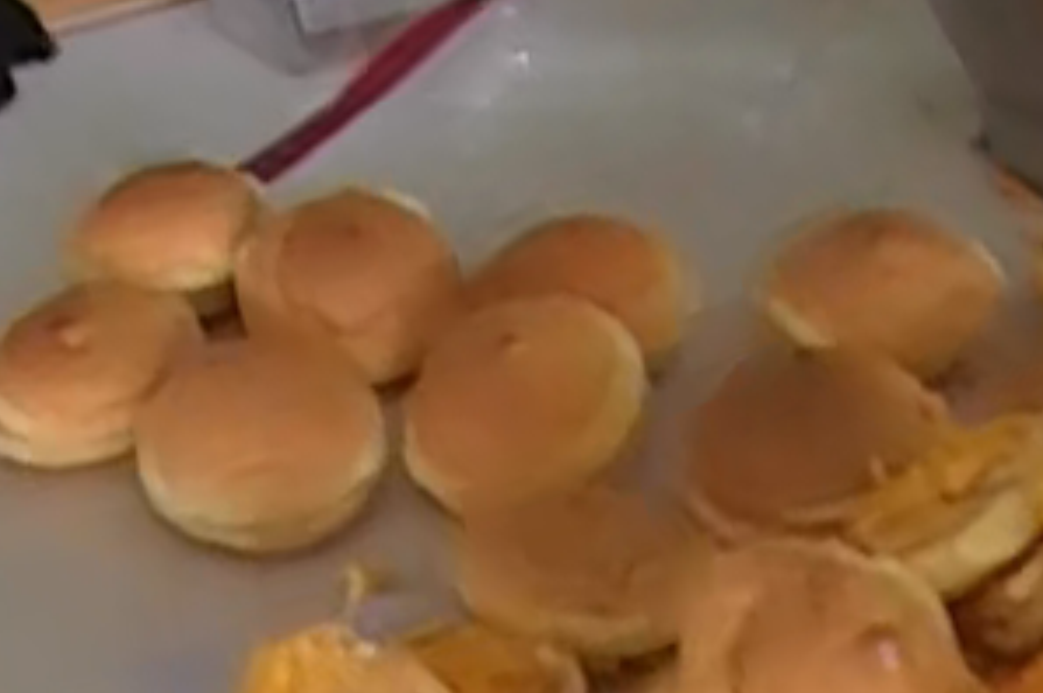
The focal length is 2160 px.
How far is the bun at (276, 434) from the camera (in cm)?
76.3
